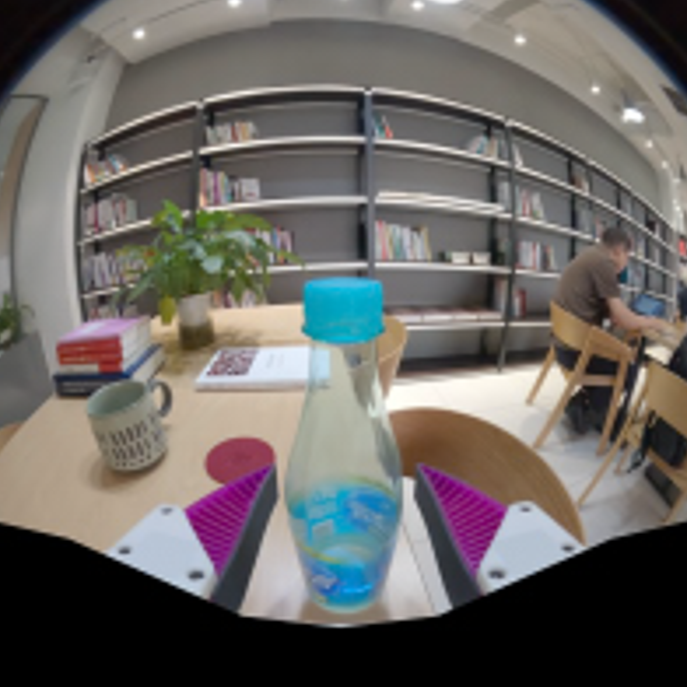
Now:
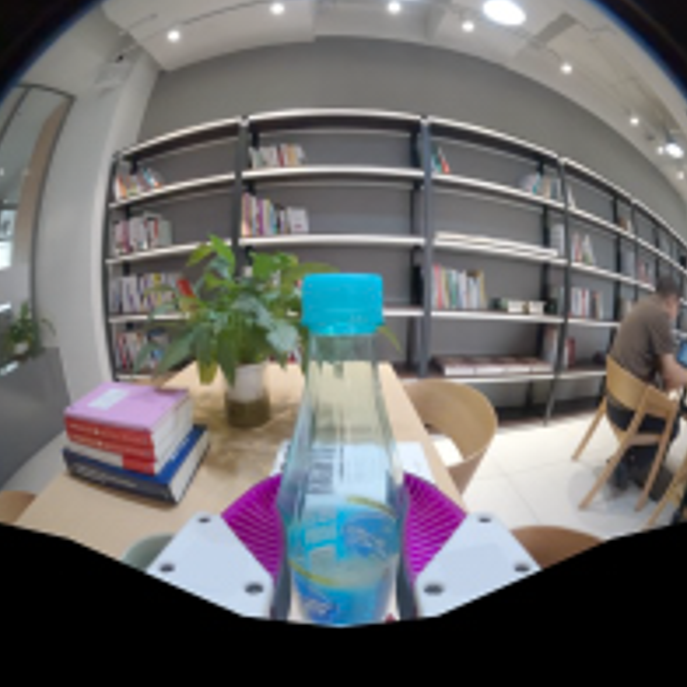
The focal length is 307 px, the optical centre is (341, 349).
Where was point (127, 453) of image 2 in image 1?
[102, 360]
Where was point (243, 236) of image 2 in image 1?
[201, 206]
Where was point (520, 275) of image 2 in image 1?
[466, 229]
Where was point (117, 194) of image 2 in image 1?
[87, 180]
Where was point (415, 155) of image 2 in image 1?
[361, 124]
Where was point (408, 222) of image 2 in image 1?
[354, 184]
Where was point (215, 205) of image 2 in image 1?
[175, 181]
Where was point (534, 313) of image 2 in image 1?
[479, 264]
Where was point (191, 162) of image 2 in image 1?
[153, 145]
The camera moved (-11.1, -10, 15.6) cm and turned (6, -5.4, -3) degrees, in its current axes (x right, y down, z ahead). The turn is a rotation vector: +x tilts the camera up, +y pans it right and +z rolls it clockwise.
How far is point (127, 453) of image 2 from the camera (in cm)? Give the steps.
Same point in image 1: (102, 360)
Lens distortion: too large to triangulate
Estimated depth ~ 33.2 cm
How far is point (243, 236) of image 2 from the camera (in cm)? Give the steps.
Same point in image 1: (201, 206)
Lens distortion: too large to triangulate
Estimated depth ~ 166.4 cm
